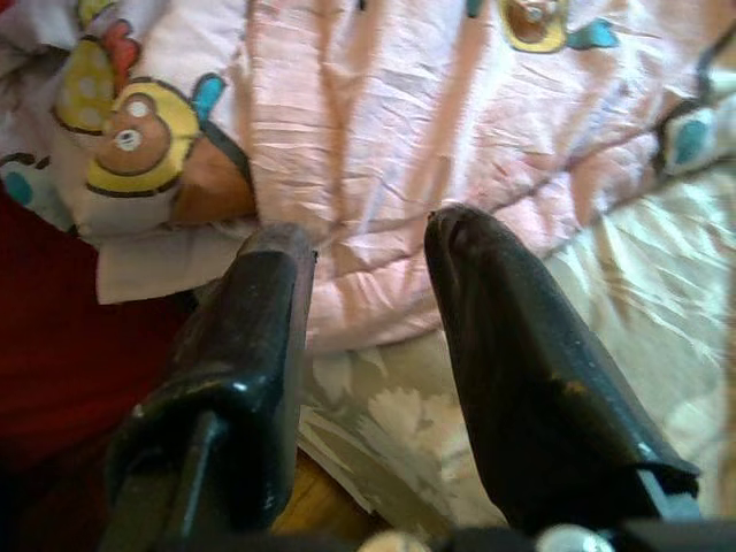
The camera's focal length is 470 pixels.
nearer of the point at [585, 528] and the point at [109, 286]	point at [585, 528]
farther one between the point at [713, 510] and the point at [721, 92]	point at [721, 92]
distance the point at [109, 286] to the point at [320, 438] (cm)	20.9
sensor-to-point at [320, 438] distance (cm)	39.5
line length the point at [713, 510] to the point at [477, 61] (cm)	30.1
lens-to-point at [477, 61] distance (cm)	32.7
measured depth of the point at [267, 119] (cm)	28.6
